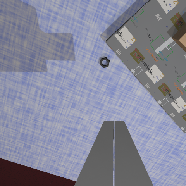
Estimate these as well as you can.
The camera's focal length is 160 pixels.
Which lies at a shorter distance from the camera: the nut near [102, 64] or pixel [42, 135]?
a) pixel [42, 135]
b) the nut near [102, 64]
b) the nut near [102, 64]

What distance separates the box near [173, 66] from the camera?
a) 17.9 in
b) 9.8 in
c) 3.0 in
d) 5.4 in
b) 9.8 in

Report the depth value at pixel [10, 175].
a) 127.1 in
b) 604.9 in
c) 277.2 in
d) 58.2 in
d) 58.2 in

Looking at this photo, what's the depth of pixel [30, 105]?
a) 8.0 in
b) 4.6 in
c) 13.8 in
c) 13.8 in

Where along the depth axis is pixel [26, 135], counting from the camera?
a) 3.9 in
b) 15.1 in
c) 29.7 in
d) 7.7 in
b) 15.1 in

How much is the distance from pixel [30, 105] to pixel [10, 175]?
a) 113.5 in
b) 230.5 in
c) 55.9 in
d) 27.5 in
c) 55.9 in

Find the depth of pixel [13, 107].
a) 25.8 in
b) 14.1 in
b) 14.1 in

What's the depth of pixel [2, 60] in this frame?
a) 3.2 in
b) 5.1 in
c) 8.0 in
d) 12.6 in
d) 12.6 in

